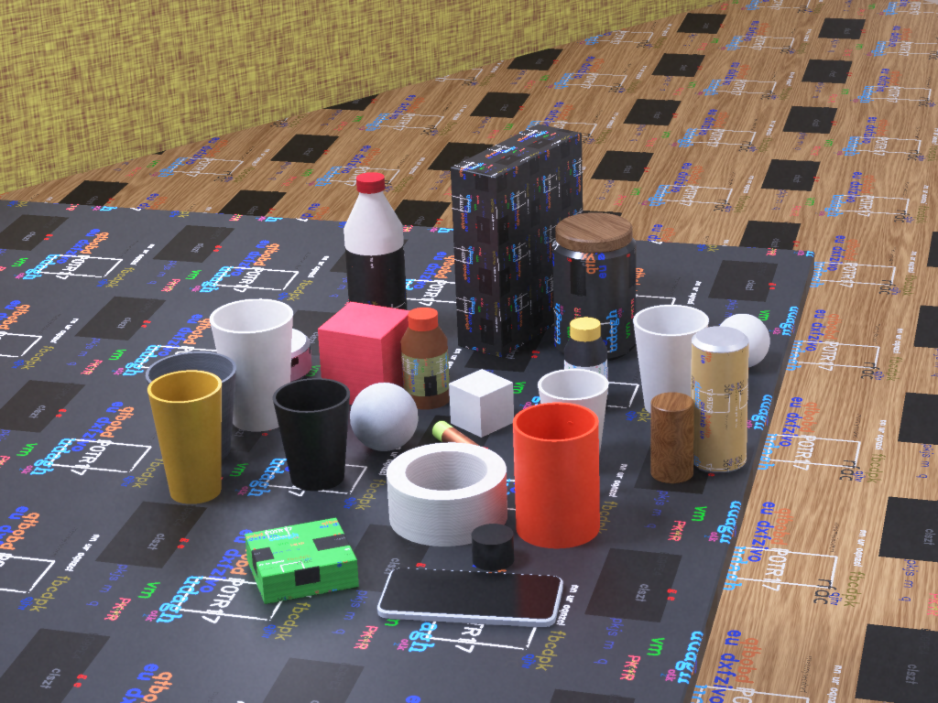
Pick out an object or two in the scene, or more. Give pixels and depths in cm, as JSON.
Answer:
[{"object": "can", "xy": [720, 398], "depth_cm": 194.9}]

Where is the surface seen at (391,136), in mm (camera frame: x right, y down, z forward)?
(-194, -538, 5244)

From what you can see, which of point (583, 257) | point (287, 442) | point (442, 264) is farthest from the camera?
point (442, 264)

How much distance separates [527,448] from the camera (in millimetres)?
1843

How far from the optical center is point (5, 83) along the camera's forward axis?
4.89m

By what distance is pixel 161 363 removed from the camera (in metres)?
2.06

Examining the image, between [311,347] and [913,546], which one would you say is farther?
[913,546]

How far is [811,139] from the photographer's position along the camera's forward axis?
5.11 meters

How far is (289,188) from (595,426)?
3168 mm

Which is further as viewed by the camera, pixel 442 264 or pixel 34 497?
pixel 442 264

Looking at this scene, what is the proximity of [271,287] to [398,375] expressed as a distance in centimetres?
33.9

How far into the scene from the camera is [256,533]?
1.86m

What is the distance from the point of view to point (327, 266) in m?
2.48

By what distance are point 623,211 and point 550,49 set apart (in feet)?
4.13

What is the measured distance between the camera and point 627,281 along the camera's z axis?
2190 millimetres

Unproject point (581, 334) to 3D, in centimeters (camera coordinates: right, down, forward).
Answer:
(11.1, -1.7, 207.7)

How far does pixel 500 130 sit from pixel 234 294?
2.90 metres

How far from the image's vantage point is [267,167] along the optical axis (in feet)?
16.64
